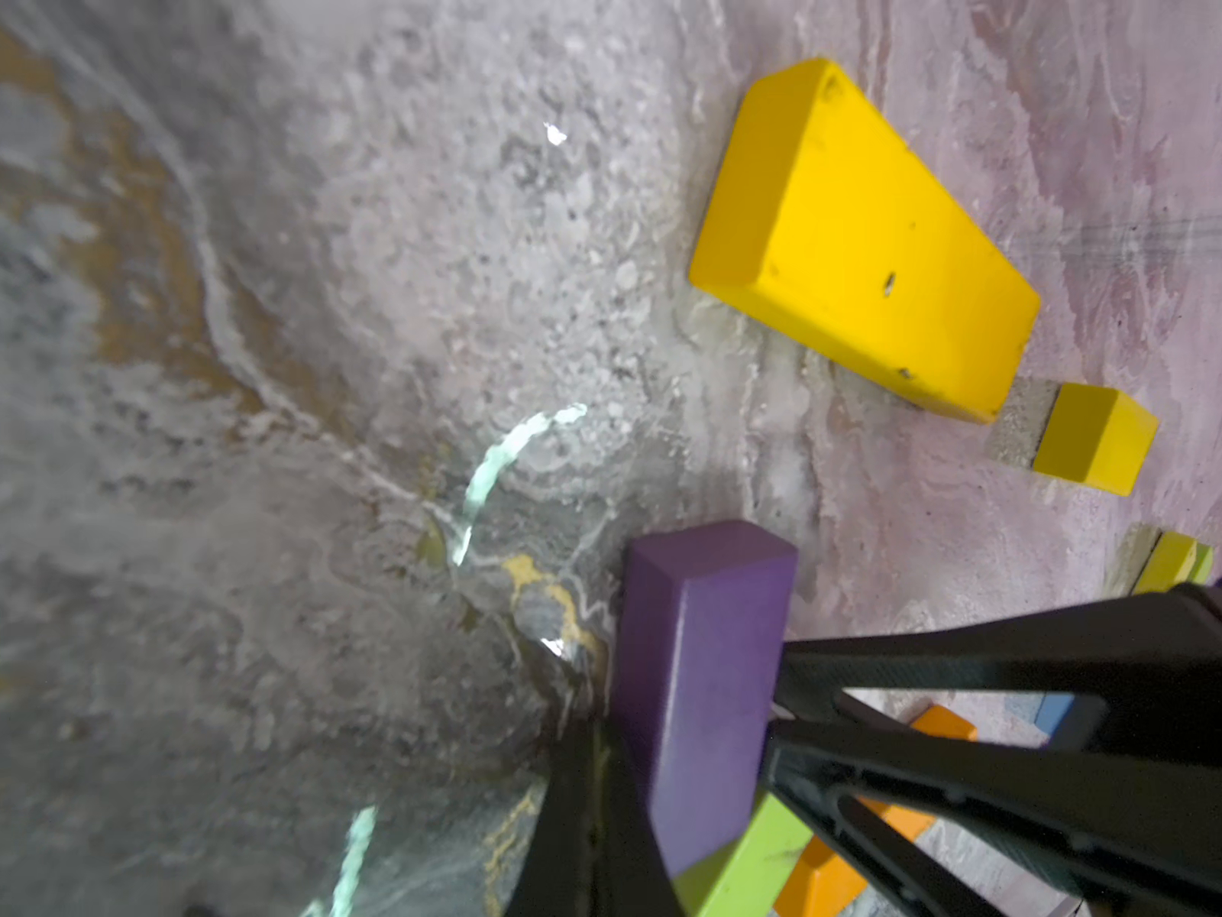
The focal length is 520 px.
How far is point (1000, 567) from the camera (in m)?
0.189
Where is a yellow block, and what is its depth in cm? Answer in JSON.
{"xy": [1099, 428], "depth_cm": 16.6}
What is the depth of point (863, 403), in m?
0.117
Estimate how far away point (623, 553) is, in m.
0.091
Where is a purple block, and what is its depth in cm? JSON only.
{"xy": [707, 581], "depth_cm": 8.1}
